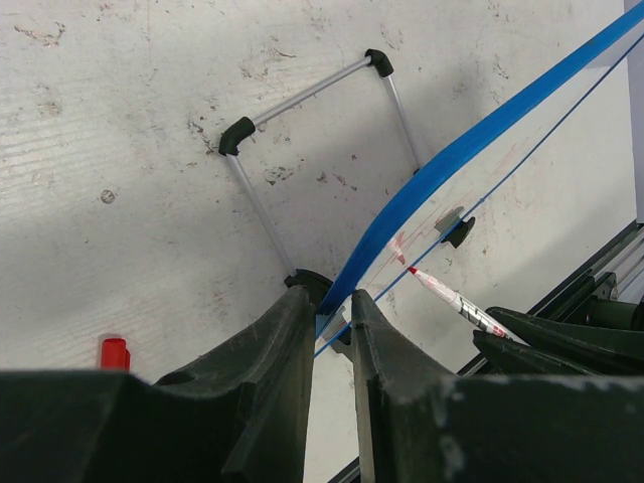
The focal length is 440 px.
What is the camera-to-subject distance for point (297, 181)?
0.292 metres

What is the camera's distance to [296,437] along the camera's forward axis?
4.11 inches

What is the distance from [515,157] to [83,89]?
0.399m

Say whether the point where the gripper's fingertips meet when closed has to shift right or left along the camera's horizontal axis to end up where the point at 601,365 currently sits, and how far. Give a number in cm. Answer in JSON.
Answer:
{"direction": "right", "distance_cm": 16.2}

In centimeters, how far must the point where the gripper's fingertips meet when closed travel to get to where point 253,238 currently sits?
13.5

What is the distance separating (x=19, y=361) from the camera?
20.6 centimetres

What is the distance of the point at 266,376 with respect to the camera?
75 millimetres

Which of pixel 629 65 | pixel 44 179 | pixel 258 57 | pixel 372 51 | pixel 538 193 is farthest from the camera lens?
pixel 629 65

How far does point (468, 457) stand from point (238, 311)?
25.2 centimetres

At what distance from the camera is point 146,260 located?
23.8 cm

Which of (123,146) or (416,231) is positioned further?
(416,231)

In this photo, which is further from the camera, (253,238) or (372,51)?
(372,51)

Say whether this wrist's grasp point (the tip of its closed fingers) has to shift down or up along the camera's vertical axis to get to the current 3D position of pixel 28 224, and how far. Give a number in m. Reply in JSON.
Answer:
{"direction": "up", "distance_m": 0.026}

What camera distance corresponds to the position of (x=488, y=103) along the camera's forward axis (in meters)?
0.419

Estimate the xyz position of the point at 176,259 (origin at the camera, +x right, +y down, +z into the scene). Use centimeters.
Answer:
(-8.1, 1.0, 24.7)

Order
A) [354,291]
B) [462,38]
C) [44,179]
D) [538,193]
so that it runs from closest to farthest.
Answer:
[354,291]
[44,179]
[462,38]
[538,193]

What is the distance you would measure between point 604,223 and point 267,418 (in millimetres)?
685

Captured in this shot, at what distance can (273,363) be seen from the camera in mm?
82

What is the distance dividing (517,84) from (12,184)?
0.448 metres

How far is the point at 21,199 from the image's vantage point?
0.670ft

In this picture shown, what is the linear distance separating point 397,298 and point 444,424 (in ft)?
1.088

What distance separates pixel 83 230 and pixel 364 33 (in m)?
0.233

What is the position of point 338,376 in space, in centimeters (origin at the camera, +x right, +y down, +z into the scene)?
(1.3, 10.1, 32.2)

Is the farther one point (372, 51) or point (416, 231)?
point (416, 231)

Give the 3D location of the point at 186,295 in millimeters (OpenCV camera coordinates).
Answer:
(-77, 31, 251)

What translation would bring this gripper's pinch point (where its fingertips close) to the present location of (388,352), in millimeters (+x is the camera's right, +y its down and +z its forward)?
(10, 3, -63)

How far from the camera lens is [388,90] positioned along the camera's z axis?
338mm
